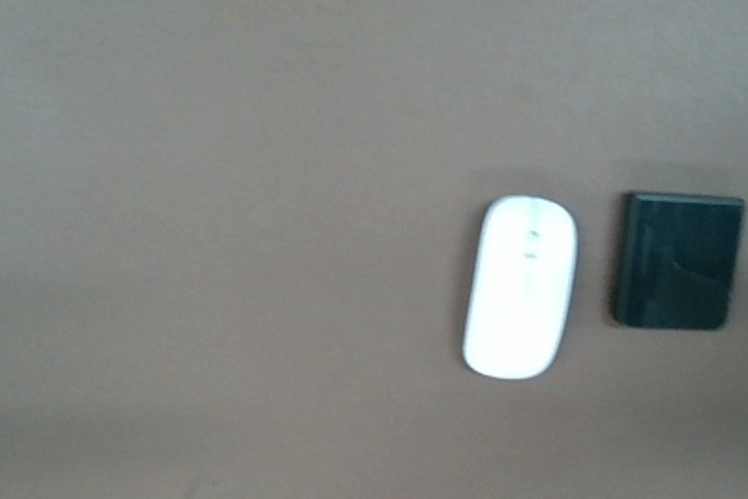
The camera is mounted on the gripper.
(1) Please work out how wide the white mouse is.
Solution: Roughly 5.8 centimetres
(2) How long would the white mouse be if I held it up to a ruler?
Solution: Roughly 11.0 centimetres
